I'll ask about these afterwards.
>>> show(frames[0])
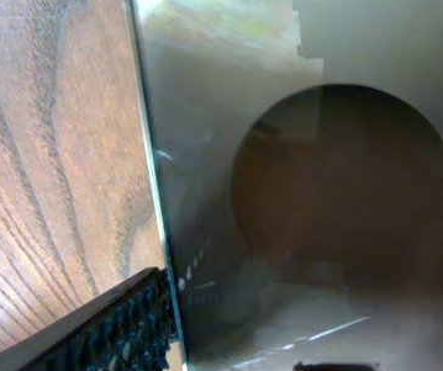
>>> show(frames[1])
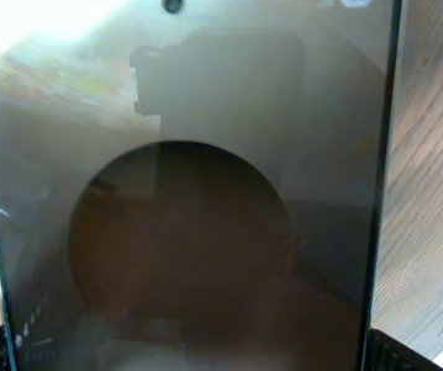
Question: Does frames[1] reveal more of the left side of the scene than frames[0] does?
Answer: no

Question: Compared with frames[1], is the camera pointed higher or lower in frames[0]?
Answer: lower

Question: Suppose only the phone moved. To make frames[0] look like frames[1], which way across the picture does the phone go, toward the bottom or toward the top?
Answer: toward the bottom

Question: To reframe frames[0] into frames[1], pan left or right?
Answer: right

